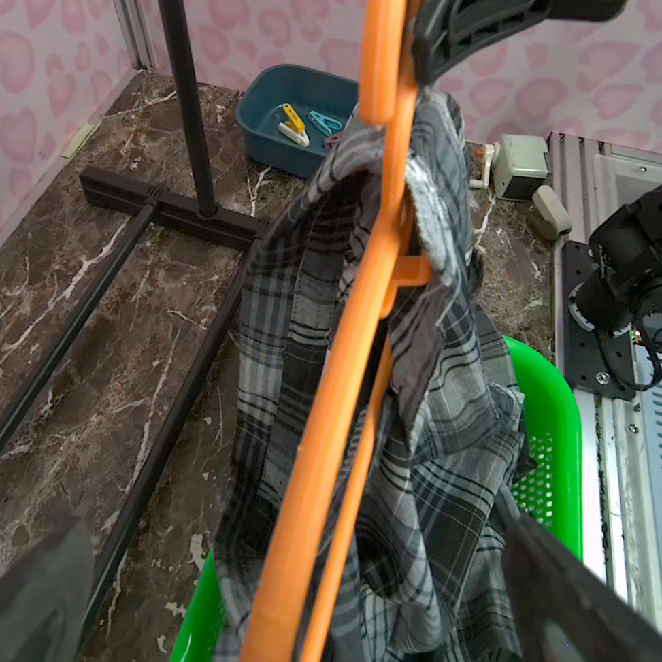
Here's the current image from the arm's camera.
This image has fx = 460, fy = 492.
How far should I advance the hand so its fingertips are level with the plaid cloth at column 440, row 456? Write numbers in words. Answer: Sixteen centimetres
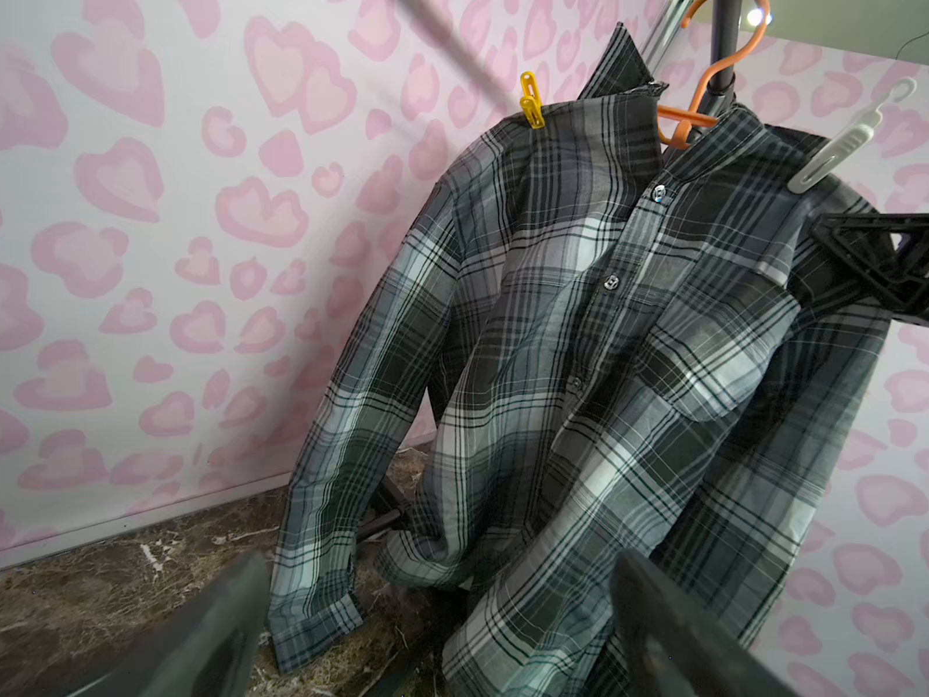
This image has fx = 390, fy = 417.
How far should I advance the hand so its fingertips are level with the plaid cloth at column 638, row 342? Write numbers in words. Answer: Twenty-one centimetres
